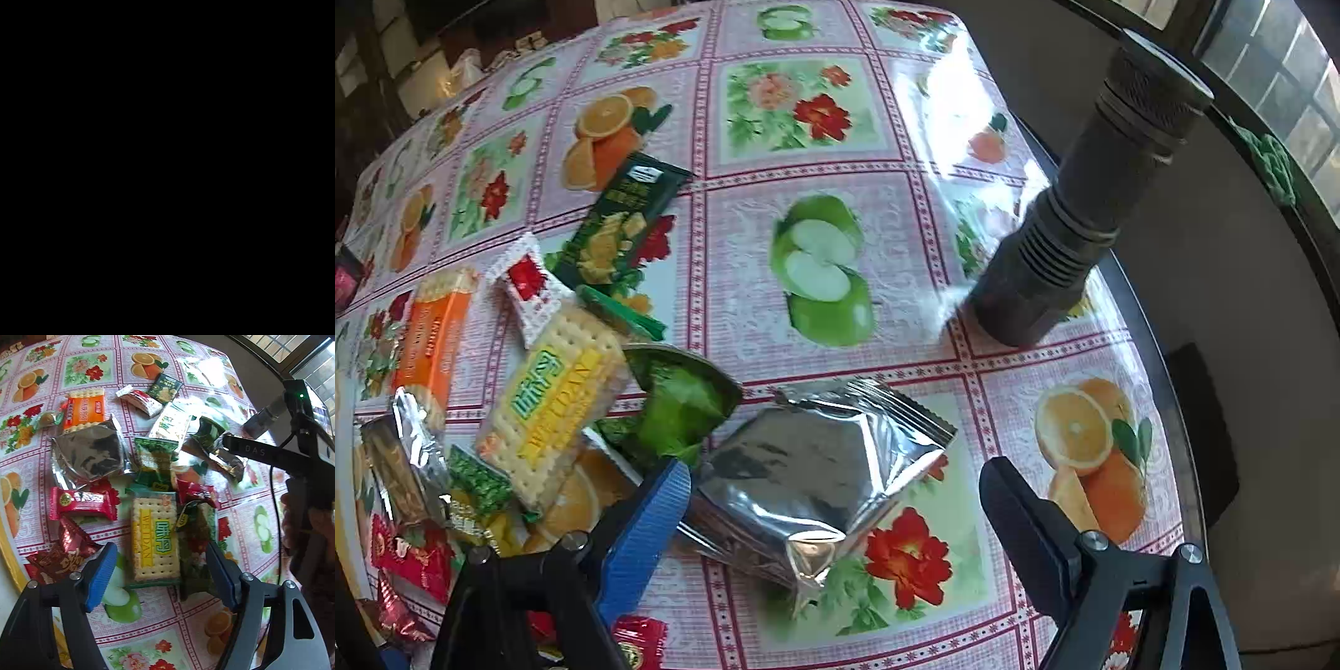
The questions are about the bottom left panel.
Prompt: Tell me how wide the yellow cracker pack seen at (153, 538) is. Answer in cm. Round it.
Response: 5 cm

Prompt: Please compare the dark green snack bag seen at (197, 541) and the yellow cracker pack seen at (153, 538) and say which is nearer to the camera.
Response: the yellow cracker pack

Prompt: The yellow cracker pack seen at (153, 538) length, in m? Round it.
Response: 0.09 m

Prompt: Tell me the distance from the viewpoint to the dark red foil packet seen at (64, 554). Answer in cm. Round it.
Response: 11 cm

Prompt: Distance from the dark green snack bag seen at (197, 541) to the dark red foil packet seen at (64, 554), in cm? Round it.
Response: 15 cm

